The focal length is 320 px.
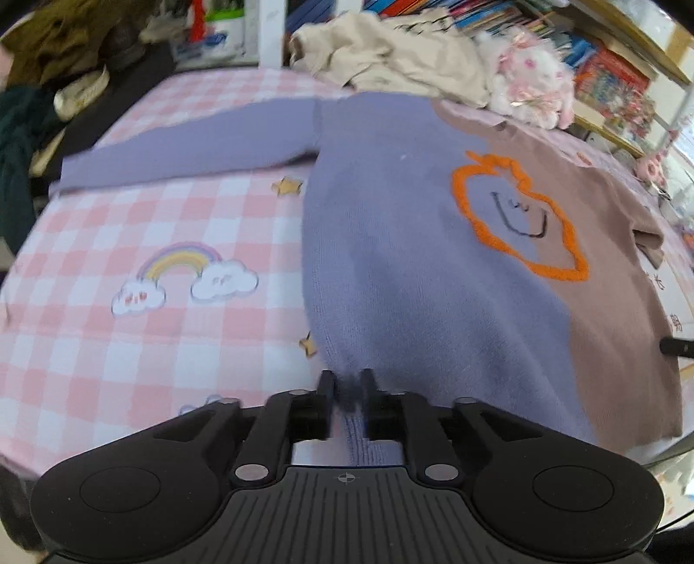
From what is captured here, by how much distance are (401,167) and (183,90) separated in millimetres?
364

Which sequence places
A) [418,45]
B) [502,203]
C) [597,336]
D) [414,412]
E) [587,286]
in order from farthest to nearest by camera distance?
[418,45], [502,203], [587,286], [597,336], [414,412]

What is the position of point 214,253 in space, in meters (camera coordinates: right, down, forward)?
(-0.092, -0.033, 0.211)

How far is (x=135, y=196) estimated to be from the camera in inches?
9.18

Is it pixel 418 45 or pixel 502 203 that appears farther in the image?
pixel 418 45

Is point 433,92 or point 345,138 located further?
point 433,92

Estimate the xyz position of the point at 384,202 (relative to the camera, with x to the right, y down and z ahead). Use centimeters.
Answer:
(2.8, -7.5, 24.0)

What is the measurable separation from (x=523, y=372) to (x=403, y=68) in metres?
0.455

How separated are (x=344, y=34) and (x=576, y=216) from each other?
0.406m

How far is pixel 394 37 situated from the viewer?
370 millimetres

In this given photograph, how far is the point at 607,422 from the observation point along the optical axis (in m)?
0.162

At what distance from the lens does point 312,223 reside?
0.728 ft

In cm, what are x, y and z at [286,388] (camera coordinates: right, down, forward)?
(-3.3, 4.8, 16.9)

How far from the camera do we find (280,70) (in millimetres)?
420

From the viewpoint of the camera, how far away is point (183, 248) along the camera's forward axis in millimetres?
209

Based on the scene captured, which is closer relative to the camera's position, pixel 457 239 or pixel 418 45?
pixel 457 239

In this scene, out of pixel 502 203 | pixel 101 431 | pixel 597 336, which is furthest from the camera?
pixel 502 203

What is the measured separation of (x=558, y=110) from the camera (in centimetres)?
42.1

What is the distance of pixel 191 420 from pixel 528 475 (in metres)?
0.086

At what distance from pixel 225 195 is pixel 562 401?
0.951 feet

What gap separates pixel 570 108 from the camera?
0.416 metres

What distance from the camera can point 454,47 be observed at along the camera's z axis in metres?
0.395

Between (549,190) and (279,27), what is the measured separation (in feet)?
1.513
